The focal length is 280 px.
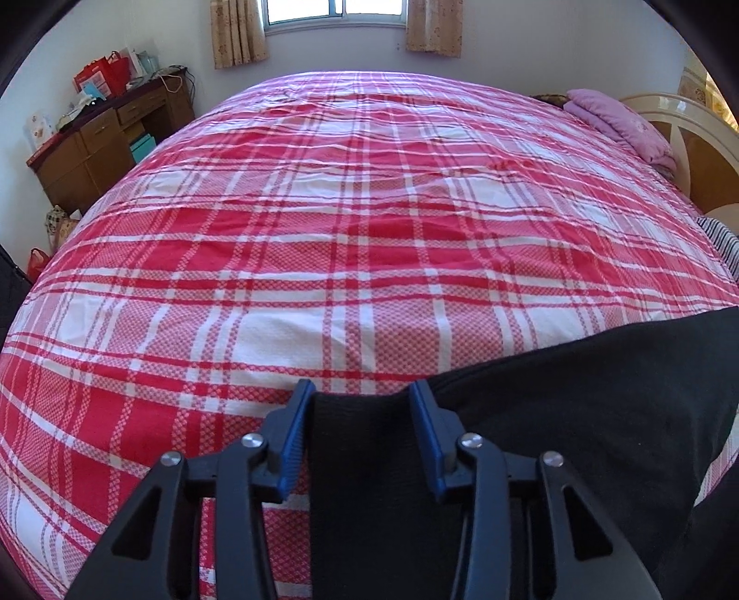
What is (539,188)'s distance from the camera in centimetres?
25.0

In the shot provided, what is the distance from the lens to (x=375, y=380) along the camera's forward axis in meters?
0.126

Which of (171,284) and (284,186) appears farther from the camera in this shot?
(284,186)

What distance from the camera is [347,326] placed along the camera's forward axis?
140 mm

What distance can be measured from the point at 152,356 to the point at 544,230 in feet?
0.983

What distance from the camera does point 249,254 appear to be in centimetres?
17.2

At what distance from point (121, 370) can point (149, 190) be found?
0.209 meters

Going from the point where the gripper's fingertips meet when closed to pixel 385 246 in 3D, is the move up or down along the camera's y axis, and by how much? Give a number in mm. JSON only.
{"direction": "up", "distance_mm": 79}

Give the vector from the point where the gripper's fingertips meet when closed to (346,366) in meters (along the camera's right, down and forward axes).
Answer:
(-0.006, -0.011, -0.002)

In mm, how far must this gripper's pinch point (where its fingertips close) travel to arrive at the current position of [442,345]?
46

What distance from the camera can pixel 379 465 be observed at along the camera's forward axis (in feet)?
0.338

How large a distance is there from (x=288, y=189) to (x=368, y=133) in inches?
6.59

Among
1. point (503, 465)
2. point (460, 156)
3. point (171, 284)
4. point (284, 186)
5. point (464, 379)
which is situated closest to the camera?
point (503, 465)

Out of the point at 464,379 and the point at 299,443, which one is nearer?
the point at 299,443

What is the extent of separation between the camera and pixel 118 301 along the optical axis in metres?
0.137

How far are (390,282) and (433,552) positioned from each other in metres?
0.139

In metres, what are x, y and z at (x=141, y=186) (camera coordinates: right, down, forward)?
(-0.243, -0.143, 0.217)

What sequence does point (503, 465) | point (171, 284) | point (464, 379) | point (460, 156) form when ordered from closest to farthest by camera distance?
point (503, 465) < point (464, 379) < point (171, 284) < point (460, 156)

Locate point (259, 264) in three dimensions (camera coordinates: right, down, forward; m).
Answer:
(-0.063, -0.031, 0.167)

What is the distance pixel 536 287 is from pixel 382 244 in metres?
0.109

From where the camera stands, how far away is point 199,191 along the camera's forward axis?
214mm

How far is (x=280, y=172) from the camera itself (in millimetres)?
239

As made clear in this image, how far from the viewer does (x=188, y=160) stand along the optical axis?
24.6cm

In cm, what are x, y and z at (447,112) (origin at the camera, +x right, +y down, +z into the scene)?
(16.0, -37.5, 40.7)

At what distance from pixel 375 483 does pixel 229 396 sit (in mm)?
74

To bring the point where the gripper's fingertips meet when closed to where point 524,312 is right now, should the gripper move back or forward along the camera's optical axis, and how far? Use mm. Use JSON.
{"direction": "forward", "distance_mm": 21}

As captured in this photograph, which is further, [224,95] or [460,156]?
[224,95]
